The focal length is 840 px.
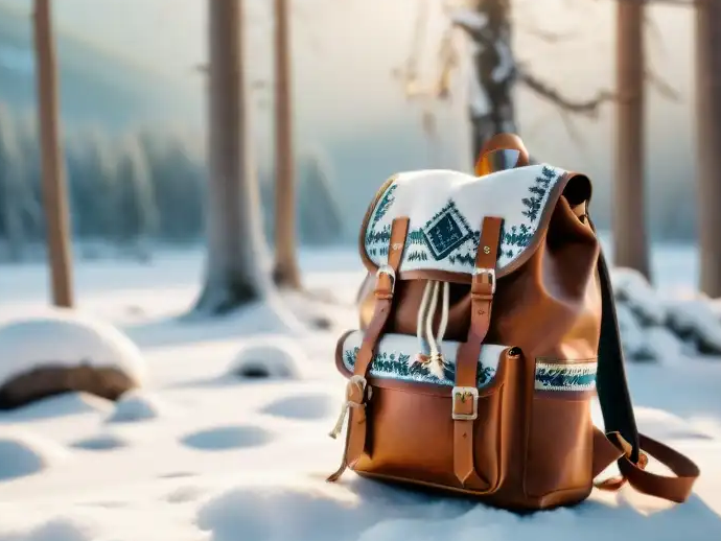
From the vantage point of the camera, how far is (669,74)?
32.6 ft

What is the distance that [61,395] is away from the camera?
513cm

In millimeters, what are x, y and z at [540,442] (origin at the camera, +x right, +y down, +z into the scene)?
(497, 475, 2346)

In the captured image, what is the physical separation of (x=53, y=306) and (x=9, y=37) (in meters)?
36.3

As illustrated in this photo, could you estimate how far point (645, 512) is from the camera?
2539 mm

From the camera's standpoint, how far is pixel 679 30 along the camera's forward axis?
38.9 meters

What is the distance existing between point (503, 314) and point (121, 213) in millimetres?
33966

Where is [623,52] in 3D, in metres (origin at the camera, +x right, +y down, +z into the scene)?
(3.05, -2.53, 9.84)

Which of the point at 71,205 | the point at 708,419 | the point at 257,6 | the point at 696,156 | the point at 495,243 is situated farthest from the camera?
the point at 71,205

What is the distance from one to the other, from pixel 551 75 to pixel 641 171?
2755 millimetres

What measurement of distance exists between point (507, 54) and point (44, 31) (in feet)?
20.2

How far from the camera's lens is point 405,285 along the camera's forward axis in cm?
256

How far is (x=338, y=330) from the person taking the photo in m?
10.3

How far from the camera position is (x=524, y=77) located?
21.3 ft

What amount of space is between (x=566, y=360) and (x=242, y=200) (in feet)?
28.6

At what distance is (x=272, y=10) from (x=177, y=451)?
1158 centimetres

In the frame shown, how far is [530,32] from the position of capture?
7.10 m

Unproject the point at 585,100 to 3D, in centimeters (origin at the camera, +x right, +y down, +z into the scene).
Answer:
(183, -138, 688)

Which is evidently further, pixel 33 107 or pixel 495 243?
pixel 33 107

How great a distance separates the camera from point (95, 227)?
34.1 m

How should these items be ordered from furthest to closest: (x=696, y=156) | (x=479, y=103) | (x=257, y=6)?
(x=257, y=6) > (x=696, y=156) > (x=479, y=103)

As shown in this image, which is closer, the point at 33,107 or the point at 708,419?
the point at 708,419

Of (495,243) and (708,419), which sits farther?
(708,419)
